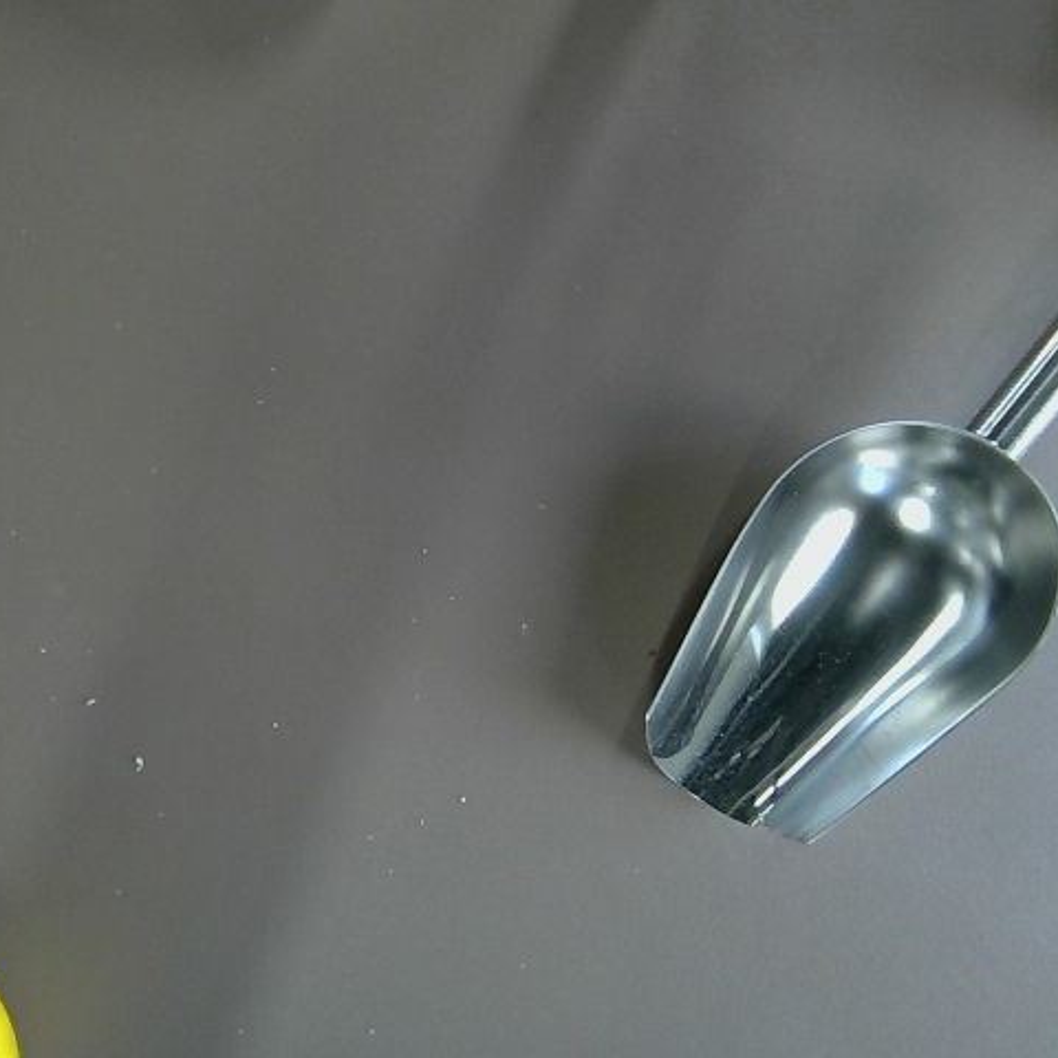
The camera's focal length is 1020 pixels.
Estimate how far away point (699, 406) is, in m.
0.356
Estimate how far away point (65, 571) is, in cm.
35.5
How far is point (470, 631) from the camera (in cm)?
35.5
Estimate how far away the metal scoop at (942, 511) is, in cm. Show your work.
Physical size ≈ 8.2 cm
Opposite edges: (871, 426), (1041, 631)
Apparent size = √((1041 - 871)² + (631 - 426)²) = 266 px
Distance = focal length · physical size / apparent size = 1020 · 8.2 / 266 = 31.4 cm
